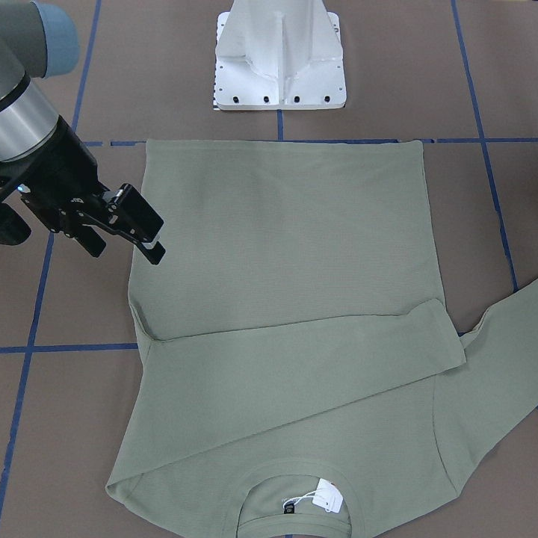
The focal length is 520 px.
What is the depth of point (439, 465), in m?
0.755
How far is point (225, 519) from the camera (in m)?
0.717
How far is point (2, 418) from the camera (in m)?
0.762
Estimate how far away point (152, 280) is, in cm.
86.4
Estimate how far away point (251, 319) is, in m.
0.845
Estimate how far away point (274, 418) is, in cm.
77.8
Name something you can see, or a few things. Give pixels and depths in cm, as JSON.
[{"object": "white paper price tag", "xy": [327, 496], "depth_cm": 73.8}]
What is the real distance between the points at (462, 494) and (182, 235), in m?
0.609
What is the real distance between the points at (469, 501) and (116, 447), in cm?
51.9
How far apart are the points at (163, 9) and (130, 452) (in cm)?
92.7
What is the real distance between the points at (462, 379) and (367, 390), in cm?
15.4
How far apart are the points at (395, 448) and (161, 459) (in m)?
0.344
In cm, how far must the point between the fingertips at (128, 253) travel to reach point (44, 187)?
14.3
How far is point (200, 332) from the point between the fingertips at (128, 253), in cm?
26.6
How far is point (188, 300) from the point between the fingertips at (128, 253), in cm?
26.7
